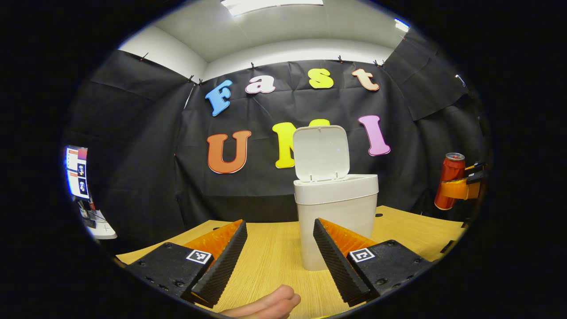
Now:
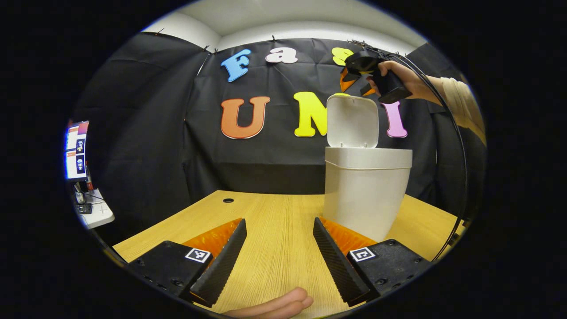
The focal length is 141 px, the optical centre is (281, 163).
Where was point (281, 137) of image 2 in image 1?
[264, 169]
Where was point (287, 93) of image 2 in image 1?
[266, 125]
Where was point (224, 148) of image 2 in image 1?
[212, 182]
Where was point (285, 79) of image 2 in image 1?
[263, 111]
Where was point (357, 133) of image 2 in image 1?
[326, 163]
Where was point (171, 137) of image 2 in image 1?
[163, 170]
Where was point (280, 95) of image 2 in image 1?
[260, 128]
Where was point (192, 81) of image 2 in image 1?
[179, 114]
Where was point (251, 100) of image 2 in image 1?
[234, 135]
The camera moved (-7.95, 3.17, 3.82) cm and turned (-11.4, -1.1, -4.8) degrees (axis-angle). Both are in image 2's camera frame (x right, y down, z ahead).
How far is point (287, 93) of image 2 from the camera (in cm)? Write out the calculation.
In image 1: (266, 125)
Lens distortion: too large to triangulate
Estimated depth ≈ 71.6 cm
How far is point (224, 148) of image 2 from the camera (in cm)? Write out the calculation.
In image 1: (212, 182)
Lens distortion: too large to triangulate
Estimated depth ≈ 72.5 cm
